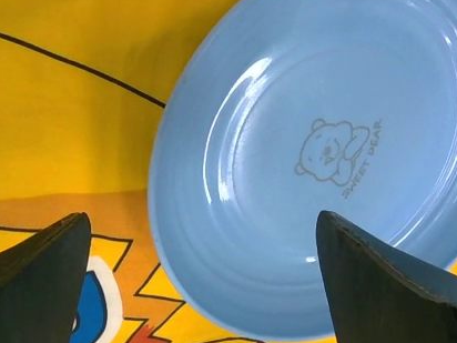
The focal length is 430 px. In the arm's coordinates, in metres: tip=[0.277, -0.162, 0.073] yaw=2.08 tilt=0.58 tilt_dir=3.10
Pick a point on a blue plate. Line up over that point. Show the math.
Blue plate: at (362, 90)
Going straight down, the gripper lands at: (174, 182)
Gap right in the image ≈ 0.098 m
Gap up in the image ≈ 0.029 m
Image right, in the arm's axes = (cos(yaw), sin(yaw)) = (cos(2.08), sin(2.08)) = (-0.487, 0.873)
Image up, in the arm's axes = (-sin(yaw), cos(yaw)) = (-0.873, -0.487)
Move = gap right * image right + gap up * image up = 0.098 * (-0.487, 0.873) + 0.029 * (-0.873, -0.487) = (-0.073, 0.071) m
Goal = tip + move = (0.277, -0.162) + (-0.073, 0.071) = (0.204, -0.091) m
Length of the move = sqrt((-0.073)^2 + 0.071^2) = 0.102 m
Already lined up (within 0.02 m)? 0.102 >= 0.02, so no
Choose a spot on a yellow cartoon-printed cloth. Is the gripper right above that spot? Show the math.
Yellow cartoon-printed cloth: at (19, 37)
Going straight down, the gripper lands at: (174, 182)
Gap right in the image ≈ -0.052 m
Gap up in the image ≈ 0.060 m
Image right, in the arm's axes = (cos(yaw), sin(yaw)) = (cos(2.08), sin(2.08)) = (-0.487, 0.873)
Image up, in the arm's axes = (-sin(yaw), cos(yaw)) = (-0.873, -0.487)
Move = gap right * image right + gap up * image up = -0.052 * (-0.487, 0.873) + 0.060 * (-0.873, -0.487) = (-0.027, -0.075) m
Goal = tip + move = (0.277, -0.162) + (-0.027, -0.075) = (0.250, -0.237) m
Length of the move = sqrt((-0.027)^2 + (-0.075)^2) = 0.080 m
Lined up (within 0.02 m)? 0.080 >= 0.02, so no
